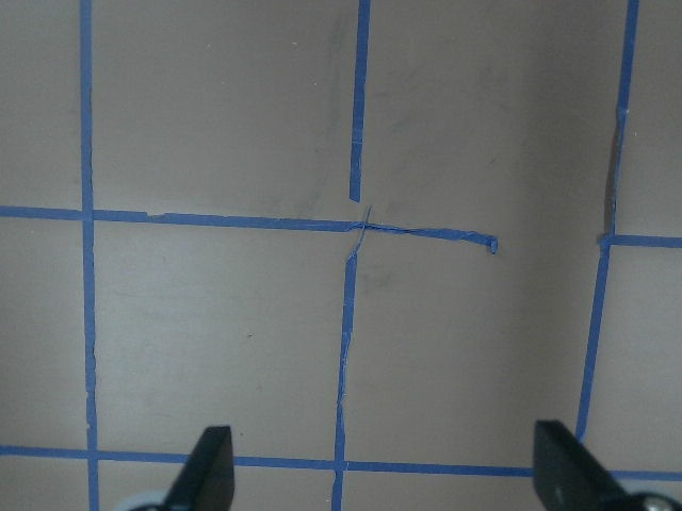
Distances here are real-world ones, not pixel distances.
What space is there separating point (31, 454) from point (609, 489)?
0.546 meters

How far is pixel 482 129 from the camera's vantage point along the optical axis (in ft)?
1.463

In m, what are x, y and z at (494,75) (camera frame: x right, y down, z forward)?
(0.135, -0.162, 0.439)

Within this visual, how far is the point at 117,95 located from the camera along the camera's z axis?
0.439m

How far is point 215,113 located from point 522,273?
1.043 ft

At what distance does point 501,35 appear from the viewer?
1.424 feet

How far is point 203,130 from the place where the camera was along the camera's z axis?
17.49 inches

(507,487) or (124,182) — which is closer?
(124,182)

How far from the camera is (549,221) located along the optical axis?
1.505 feet

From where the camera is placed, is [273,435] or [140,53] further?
[273,435]

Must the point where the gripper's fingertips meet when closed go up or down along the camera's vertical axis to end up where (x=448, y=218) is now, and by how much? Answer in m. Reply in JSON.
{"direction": "up", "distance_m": 0.093}

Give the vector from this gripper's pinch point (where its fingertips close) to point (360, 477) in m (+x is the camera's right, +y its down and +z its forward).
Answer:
(0.006, 0.162, 0.333)

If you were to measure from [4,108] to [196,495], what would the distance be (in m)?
0.465

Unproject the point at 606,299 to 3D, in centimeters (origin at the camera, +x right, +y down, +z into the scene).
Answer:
(25.2, 4.0, 47.0)

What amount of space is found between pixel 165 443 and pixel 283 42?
1.299ft

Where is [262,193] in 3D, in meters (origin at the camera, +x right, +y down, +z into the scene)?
(-0.073, -0.059, 0.453)

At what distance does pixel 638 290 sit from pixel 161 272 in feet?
1.480

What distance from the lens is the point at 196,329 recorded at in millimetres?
471

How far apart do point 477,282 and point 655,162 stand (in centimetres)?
19.5

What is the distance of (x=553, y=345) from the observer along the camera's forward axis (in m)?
0.476

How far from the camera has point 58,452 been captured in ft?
1.597

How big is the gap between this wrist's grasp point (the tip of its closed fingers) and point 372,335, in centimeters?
31.4

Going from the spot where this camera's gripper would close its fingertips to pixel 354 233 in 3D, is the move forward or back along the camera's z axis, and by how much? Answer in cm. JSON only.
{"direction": "forward", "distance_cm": 29.8}

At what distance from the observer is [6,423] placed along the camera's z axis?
482mm

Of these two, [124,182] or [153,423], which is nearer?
[124,182]
